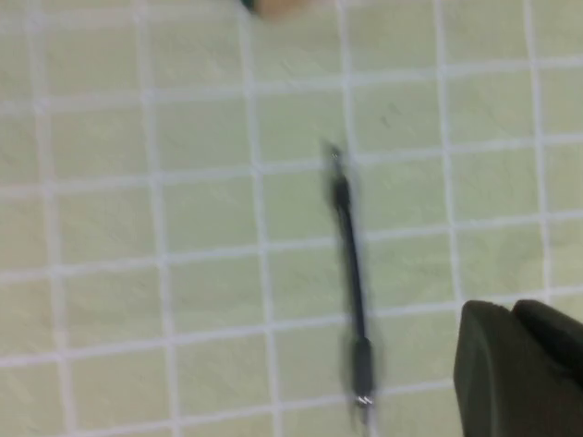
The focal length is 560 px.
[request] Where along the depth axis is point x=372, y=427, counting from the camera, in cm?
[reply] 27.8 cm
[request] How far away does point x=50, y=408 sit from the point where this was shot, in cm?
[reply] 26.0 cm
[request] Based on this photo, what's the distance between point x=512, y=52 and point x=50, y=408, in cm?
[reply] 28.3 cm
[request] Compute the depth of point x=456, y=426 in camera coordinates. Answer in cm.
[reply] 28.4 cm
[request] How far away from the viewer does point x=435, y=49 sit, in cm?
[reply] 28.3 cm
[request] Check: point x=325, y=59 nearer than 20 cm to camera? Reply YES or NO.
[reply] NO
